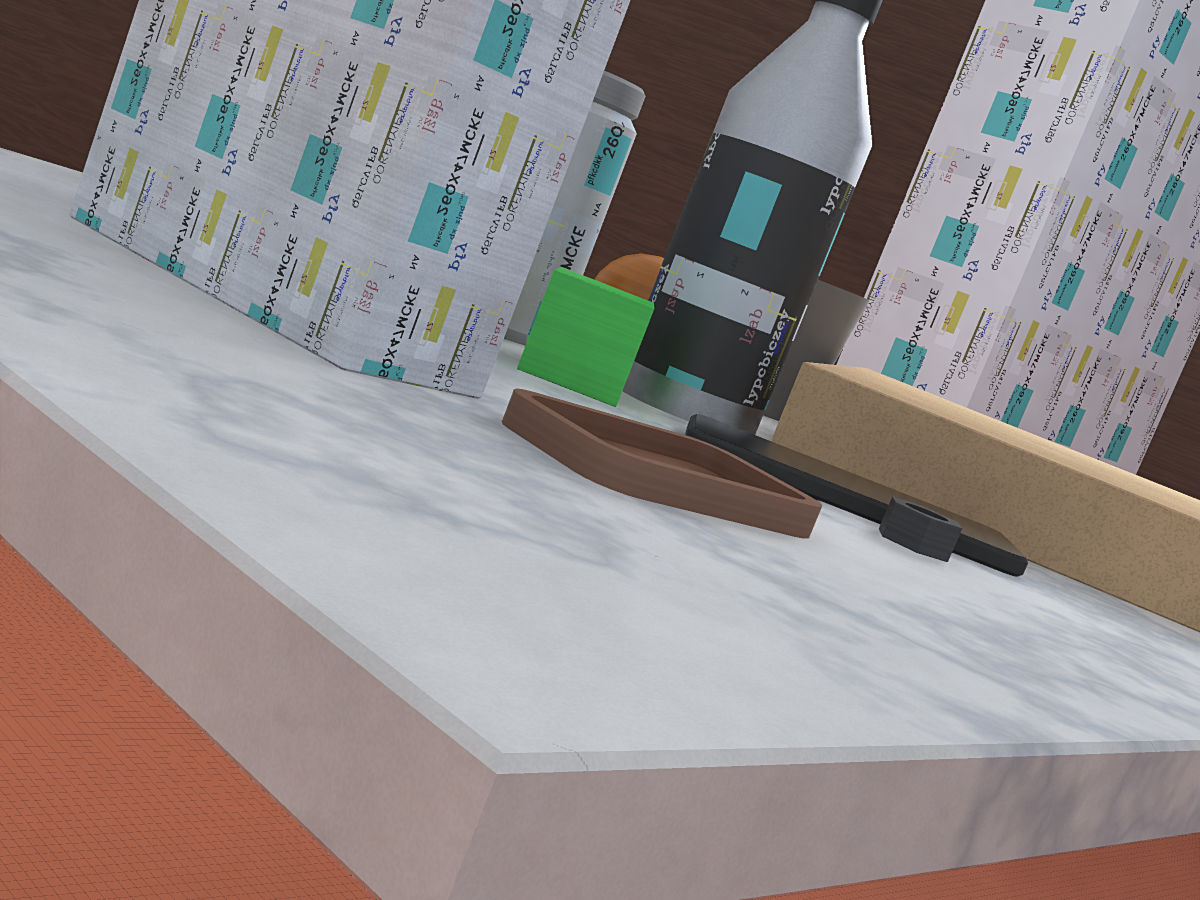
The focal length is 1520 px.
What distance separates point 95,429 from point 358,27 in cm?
22.8

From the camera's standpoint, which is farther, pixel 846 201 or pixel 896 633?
pixel 846 201

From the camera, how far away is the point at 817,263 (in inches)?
27.04

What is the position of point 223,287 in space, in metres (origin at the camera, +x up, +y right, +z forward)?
(0.054, -0.124, 0.501)

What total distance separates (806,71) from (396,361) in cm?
28.3

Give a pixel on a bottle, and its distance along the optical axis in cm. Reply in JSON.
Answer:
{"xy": [759, 224], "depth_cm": 66.8}

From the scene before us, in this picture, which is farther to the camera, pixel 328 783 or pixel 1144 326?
pixel 1144 326

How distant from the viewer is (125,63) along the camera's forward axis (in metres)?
0.553

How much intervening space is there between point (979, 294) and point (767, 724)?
1.813m

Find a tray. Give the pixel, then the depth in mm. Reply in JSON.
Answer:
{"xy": [657, 475], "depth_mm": 439}

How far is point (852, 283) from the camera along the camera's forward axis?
11.484 feet

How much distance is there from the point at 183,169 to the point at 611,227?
10.353 feet

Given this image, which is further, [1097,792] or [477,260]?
[477,260]

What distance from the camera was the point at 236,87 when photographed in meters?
0.510

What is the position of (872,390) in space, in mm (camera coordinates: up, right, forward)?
(26, 120, 669)

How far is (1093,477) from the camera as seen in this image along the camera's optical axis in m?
0.645

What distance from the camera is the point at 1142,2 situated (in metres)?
1.916

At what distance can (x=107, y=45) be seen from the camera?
3.975 m

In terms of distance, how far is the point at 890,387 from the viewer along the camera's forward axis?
2.496 feet
